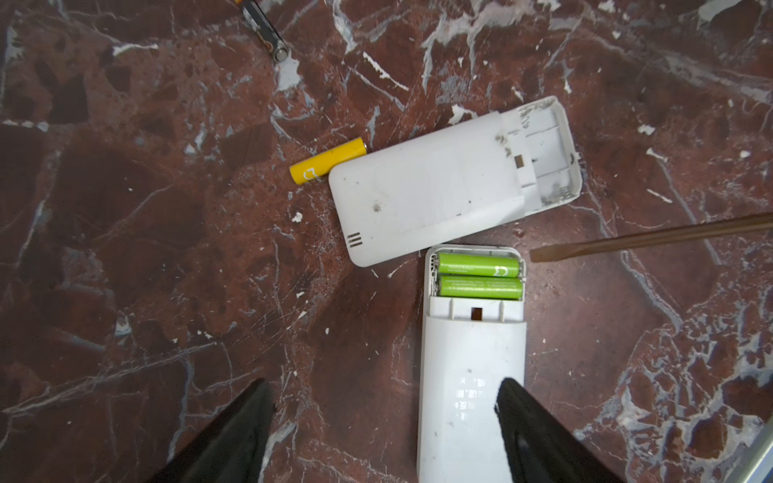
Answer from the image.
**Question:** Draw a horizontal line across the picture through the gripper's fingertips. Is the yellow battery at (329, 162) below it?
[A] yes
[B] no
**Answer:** [B] no

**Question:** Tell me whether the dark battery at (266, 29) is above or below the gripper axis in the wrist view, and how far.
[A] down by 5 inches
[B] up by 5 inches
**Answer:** [B] up by 5 inches

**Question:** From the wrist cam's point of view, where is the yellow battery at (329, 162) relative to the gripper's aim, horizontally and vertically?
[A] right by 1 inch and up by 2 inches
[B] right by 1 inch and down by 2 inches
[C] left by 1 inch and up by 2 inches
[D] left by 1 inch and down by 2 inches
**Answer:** [C] left by 1 inch and up by 2 inches

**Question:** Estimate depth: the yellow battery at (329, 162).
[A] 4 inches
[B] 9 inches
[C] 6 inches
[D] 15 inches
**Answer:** [C] 6 inches

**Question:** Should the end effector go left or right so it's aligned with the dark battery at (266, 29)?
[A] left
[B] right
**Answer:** [A] left

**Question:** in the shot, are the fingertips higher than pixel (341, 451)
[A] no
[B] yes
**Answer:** [B] yes

